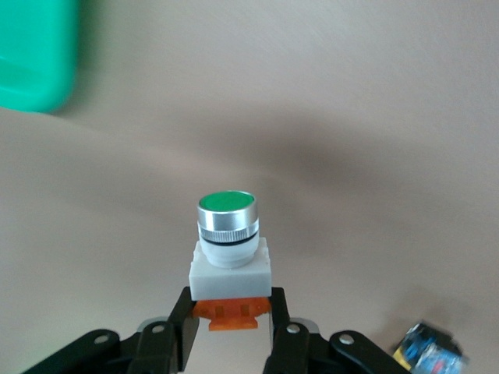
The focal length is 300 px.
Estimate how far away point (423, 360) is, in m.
0.241
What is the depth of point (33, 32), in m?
0.204
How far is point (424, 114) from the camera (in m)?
0.197
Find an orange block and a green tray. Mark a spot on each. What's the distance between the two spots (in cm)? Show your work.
Orange block: pixel (228, 313), depth ≈ 13.9 cm
Green tray: pixel (39, 29), depth ≈ 20.2 cm
Difference across the image ≈ 21.2 cm
Depth difference = 20.2 - 13.9 = 6.3 cm
Total distance = √(difference across the image² + depth difference²) = √(21.2² + 6.3²) = 22.1 cm
